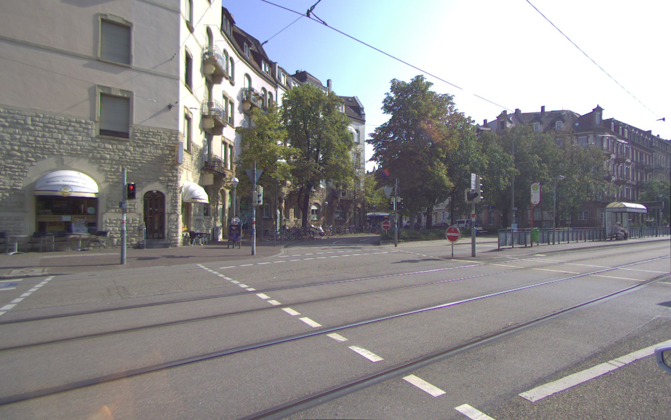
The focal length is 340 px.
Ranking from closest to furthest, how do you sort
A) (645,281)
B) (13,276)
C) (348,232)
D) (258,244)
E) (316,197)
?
(645,281)
(13,276)
(258,244)
(348,232)
(316,197)

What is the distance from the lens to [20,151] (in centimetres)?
1446

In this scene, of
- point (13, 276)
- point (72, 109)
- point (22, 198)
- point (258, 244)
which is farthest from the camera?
point (258, 244)

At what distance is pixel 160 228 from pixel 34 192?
5157 mm

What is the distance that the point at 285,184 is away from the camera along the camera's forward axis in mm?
38486

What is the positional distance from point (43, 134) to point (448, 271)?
17378mm

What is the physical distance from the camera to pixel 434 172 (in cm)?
2829

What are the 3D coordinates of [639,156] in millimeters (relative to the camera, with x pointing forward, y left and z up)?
(69448, -60880, 10828)

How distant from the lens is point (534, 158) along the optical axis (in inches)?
1538

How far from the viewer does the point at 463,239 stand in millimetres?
25630

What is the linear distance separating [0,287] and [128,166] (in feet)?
32.8

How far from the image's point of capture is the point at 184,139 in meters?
20.1

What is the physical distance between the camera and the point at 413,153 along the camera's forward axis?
86.8 ft

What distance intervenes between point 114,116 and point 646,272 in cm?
2153

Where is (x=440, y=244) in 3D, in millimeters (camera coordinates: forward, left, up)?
(21778, -6485, -1938)

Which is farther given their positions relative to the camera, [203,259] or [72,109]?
[72,109]

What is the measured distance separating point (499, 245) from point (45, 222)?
2208cm

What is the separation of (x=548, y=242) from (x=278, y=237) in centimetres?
1819

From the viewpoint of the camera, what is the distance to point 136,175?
1703 cm

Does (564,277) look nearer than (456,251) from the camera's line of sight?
Yes

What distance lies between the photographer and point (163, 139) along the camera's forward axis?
17728mm

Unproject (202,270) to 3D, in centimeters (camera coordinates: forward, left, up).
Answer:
(1051, 415, -168)
